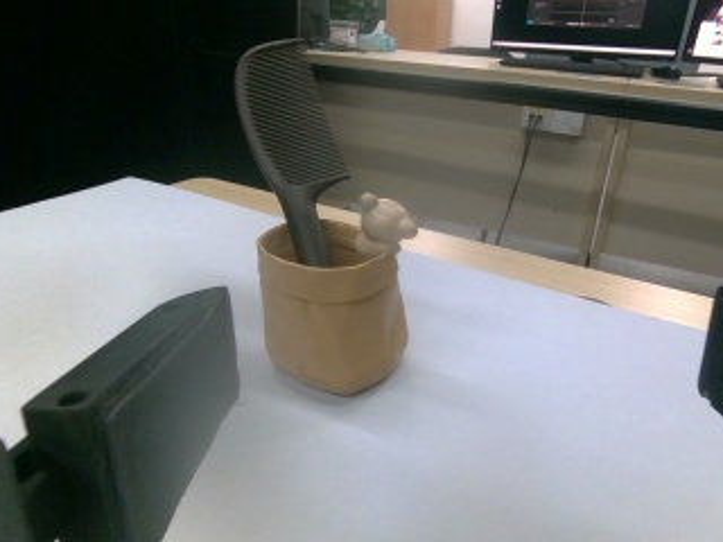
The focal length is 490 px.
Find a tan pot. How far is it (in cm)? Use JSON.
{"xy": [333, 308], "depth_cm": 25.0}
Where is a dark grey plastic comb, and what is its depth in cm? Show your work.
Location: (292, 145)
Edges: (261, 166), (334, 142)
Span in the image = √((334 − 261)² + (166 − 142)²) = 77 px
True span ≈ 4.9 cm
Depth = focal length × true span / span in the image = 490 × 4.9 / 77 = 31.2 cm
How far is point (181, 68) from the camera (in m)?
1.250
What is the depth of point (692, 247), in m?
1.358
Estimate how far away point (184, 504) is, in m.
0.210
